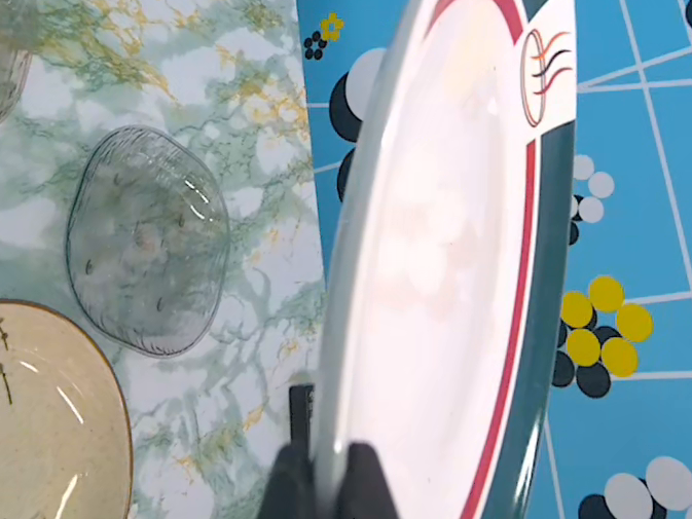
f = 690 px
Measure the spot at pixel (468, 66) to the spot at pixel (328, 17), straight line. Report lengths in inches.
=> Estimated: 25.2 inches.
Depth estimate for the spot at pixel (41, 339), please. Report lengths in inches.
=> Estimated at 16.7 inches.
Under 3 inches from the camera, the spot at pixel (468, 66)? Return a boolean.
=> False
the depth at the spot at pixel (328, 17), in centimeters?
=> Depth: 76.4 centimeters.
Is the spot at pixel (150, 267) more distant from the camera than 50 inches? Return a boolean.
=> False
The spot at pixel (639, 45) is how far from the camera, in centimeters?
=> I'd estimate 58.7 centimeters.
